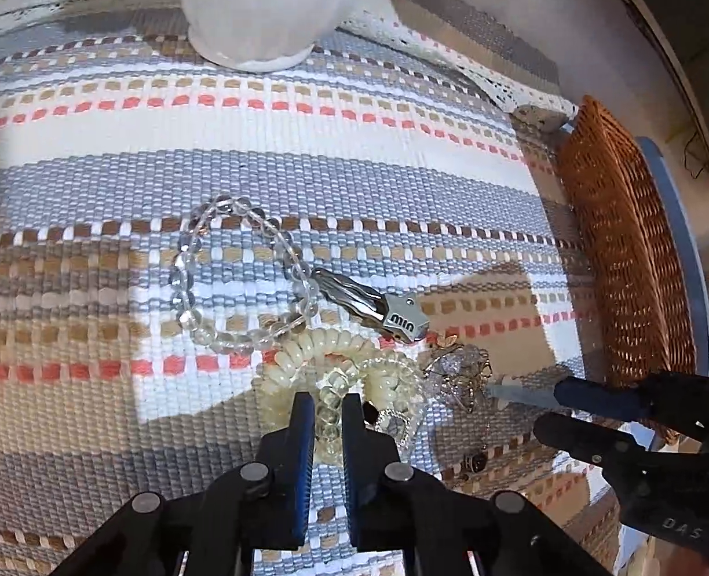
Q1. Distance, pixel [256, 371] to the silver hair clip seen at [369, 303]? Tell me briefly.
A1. About 5.6 centimeters.

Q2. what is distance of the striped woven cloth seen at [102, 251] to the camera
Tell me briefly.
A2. Estimated at 11.5 centimeters.

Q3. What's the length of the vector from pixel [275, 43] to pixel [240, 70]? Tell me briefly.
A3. 3.1 centimeters

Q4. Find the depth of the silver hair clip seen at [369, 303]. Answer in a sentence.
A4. It's 15.4 centimeters away.

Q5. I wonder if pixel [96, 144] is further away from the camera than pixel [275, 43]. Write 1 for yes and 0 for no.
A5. 0

